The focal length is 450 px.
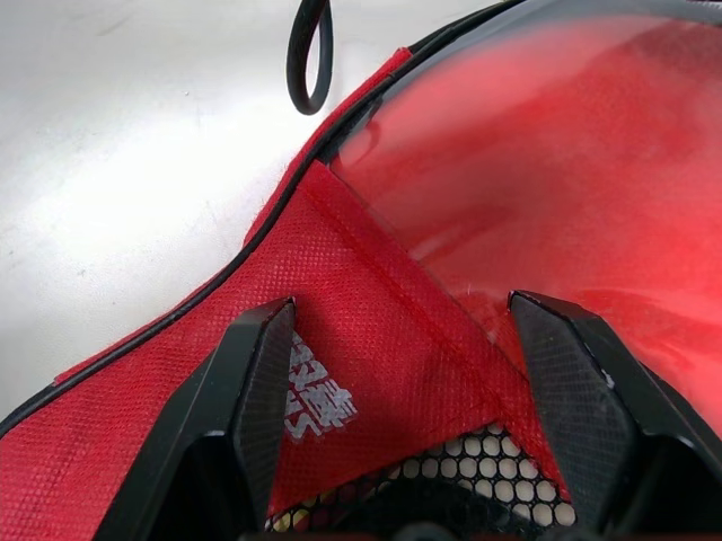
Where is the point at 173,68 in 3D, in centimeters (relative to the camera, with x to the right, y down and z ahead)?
(-6.3, -7.1, 15.4)

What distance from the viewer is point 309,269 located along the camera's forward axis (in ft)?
0.37

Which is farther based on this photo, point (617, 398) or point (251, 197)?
point (251, 197)

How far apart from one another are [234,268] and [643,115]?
0.378 feet

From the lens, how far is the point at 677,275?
103 mm

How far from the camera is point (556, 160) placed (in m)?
0.12

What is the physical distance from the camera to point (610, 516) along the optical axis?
0.219 ft

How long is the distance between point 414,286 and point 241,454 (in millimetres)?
58

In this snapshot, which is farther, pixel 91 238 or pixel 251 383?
pixel 91 238

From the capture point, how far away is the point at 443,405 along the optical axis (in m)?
0.10

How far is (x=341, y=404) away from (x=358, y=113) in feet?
0.26

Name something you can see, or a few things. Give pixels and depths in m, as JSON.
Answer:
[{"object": "table tennis paddle", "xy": [564, 169], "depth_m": 0.115}]

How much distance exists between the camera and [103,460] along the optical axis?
0.10 metres

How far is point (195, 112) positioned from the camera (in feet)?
0.48

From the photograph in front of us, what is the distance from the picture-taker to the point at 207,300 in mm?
111

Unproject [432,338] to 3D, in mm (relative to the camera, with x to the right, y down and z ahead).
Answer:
(18, 16, 104)

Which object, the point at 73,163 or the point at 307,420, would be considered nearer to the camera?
the point at 307,420
